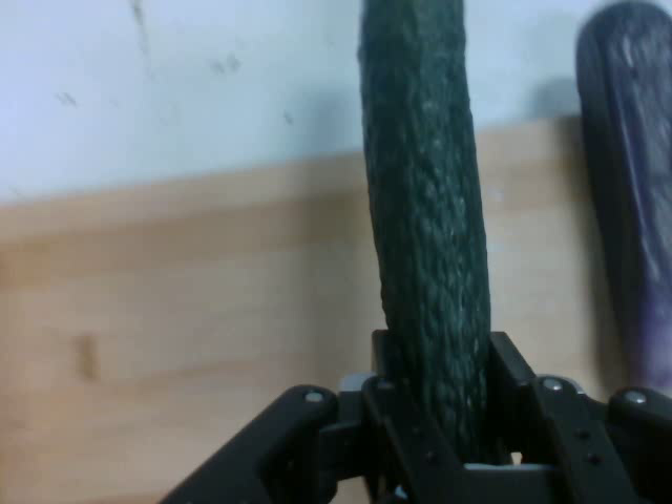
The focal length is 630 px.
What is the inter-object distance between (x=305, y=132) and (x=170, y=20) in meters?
0.10

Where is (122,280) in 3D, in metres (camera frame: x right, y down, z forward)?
(-0.098, 0.014, 0.293)

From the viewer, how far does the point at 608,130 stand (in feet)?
0.86

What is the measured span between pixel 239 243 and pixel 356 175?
0.207ft

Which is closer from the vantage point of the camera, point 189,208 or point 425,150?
point 425,150

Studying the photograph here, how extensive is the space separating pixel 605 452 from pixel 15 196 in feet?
1.03

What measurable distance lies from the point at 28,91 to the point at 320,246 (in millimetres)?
189

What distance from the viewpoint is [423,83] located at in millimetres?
164

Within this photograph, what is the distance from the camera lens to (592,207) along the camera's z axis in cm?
28.8

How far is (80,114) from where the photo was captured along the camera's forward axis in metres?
0.34

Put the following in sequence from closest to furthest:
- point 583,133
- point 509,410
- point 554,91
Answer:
point 509,410, point 583,133, point 554,91

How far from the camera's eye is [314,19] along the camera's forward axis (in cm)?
35.0

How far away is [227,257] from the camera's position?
0.961ft

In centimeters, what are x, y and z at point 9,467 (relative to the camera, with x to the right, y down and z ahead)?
(-14.1, 9.4, 27.6)

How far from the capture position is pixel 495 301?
0.924 ft

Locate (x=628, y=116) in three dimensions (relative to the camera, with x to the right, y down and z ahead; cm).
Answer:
(11.7, -5.4, 25.7)

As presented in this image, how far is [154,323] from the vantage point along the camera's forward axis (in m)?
0.29

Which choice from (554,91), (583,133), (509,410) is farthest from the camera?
(554,91)

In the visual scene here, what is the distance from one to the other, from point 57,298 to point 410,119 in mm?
204

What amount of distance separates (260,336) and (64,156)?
14.8cm

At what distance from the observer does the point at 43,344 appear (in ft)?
0.94

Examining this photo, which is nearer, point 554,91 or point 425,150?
point 425,150

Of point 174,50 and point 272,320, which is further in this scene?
point 174,50
